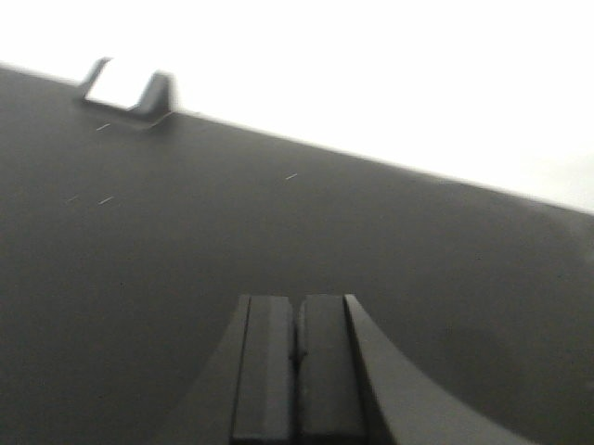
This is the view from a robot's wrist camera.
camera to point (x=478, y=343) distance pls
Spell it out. five hundred twenty-eight millimetres
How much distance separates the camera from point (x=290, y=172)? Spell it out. seven hundred seventy millimetres
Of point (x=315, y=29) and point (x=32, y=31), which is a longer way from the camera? point (x=32, y=31)
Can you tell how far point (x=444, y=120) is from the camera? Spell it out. seven hundred seventy-four millimetres
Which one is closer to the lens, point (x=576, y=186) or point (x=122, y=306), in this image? point (x=122, y=306)
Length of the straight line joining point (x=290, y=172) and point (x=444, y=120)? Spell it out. two hundred seventy-four millimetres
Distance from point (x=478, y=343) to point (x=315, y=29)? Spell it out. five hundred twenty-six millimetres
